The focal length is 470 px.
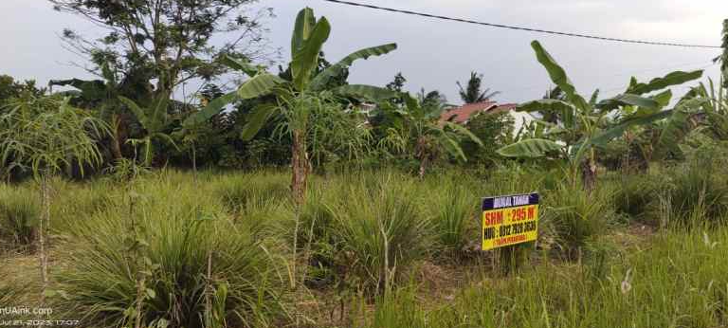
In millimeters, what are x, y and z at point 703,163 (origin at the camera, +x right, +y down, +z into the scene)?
(5824, -8, 8015)

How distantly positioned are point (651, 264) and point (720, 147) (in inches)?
212

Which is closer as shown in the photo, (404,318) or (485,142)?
(404,318)

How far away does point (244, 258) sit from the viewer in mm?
3531

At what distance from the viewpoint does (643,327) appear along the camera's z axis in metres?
2.96

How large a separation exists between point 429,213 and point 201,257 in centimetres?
284

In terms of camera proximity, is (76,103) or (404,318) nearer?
(404,318)

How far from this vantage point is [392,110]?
33.1ft

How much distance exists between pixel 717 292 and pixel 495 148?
787 centimetres

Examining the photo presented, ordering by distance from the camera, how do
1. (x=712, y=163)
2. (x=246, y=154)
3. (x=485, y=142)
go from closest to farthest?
(x=712, y=163) → (x=485, y=142) → (x=246, y=154)

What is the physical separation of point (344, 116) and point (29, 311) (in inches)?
113

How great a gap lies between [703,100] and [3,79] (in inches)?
832

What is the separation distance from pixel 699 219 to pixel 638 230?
119cm

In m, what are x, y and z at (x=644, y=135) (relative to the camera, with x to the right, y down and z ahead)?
(8.79, -0.91, 14.68)

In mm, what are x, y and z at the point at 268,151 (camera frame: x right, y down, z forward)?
(-2767, -371, 13652)

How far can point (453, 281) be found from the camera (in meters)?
4.77

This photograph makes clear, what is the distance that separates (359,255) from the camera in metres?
4.23

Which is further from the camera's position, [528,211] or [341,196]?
[341,196]

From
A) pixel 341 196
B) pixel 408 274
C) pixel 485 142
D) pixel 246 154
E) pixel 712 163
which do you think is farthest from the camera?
pixel 246 154

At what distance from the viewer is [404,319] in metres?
3.07

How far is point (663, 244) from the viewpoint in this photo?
16.7 feet

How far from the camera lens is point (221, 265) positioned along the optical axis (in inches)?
135

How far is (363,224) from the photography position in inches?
175
